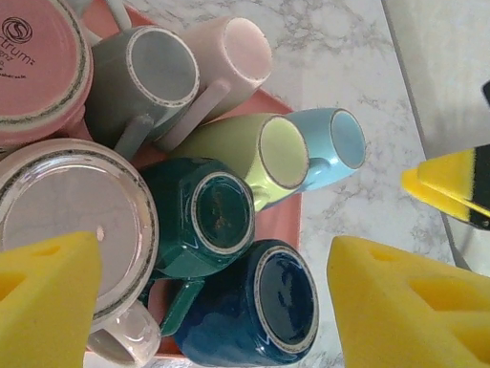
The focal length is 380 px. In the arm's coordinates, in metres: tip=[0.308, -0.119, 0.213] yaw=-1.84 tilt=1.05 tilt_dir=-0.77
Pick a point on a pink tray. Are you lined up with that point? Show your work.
Pink tray: at (292, 217)
Going straight down, the gripper lands at: (19, 260)
Gap right in the picture ≈ 0.272 m
Gap up in the picture ≈ 0.054 m
Picture right, in the arm's axes = (cos(yaw), sin(yaw)) = (cos(-1.84), sin(-1.84)) = (-0.266, -0.964)
Picture up, in the arm's axes = (-sin(yaw), cos(yaw)) = (0.964, -0.266)
Move = gap right × picture right + gap up × picture up = 0.272 × (-0.266, -0.964) + 0.054 × (0.964, -0.266) = (-0.020, -0.277) m
New position = tip + move = (0.308, -0.119) + (-0.020, -0.277) = (0.288, -0.396) m
Distance to move = √((-0.020)² + (-0.277)²) = 0.278 m
Lined up (within 0.02 m)? 0.278 ≥ 0.02, so no
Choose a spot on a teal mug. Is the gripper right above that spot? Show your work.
Teal mug: at (207, 216)
Going straight down, the gripper lands at: (19, 260)
Gap right in the picture ≈ 0.067 m
Gap up in the picture ≈ 0.025 m
Picture right, in the arm's axes = (cos(yaw), sin(yaw)) = (cos(-1.84), sin(-1.84)) = (-0.266, -0.964)
Picture up, in the arm's axes = (-sin(yaw), cos(yaw)) = (0.964, -0.266)
Move = gap right × picture right + gap up × picture up = 0.067 × (-0.266, -0.964) + 0.025 × (0.964, -0.266) = (0.006, -0.071) m
New position = tip + move = (0.308, -0.119) + (0.006, -0.071) = (0.314, -0.190) m
Distance to move = √(0.006² + (-0.071)²) = 0.071 m
Lined up (within 0.02 m)? 0.071 ≥ 0.02, so no
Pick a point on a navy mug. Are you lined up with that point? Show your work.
Navy mug: at (265, 306)
Going straight down, the gripper lands at: (19, 260)
Gap right in the picture ≈ 0.131 m
Gap up in the picture ≈ -0.025 m
Picture right, in the arm's axes = (cos(yaw), sin(yaw)) = (cos(-1.84), sin(-1.84)) = (-0.266, -0.964)
Picture up, in the arm's axes = (-sin(yaw), cos(yaw)) = (0.964, -0.266)
Move = gap right × picture right + gap up × picture up = 0.131 × (-0.266, -0.964) + (-0.025) × (0.964, -0.266) = (-0.059, -0.120) m
New position = tip + move = (0.308, -0.119) + (-0.059, -0.120) = (0.249, -0.239) m
Distance to move = √((-0.059)² + (-0.120)²) = 0.134 m
Lined up (within 0.02 m)? 0.134 ≥ 0.02, so no
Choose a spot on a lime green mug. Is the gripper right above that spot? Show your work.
Lime green mug: at (256, 153)
Going straight down, the gripper lands at: (19, 260)
Gap right in the picture ≈ 0.117 m
Gap up in the picture ≈ 0.074 m
Picture right, in the arm's axes = (cos(yaw), sin(yaw)) = (cos(-1.84), sin(-1.84)) = (-0.266, -0.964)
Picture up, in the arm's axes = (-sin(yaw), cos(yaw)) = (0.964, -0.266)
Move = gap right × picture right + gap up × picture up = 0.117 × (-0.266, -0.964) + 0.074 × (0.964, -0.266) = (0.040, -0.132) m
New position = tip + move = (0.308, -0.119) + (0.040, -0.132) = (0.348, -0.251) m
Distance to move = √(0.040² + (-0.132)²) = 0.138 m
Lined up (within 0.02 m)? 0.138 ≥ 0.02, so no
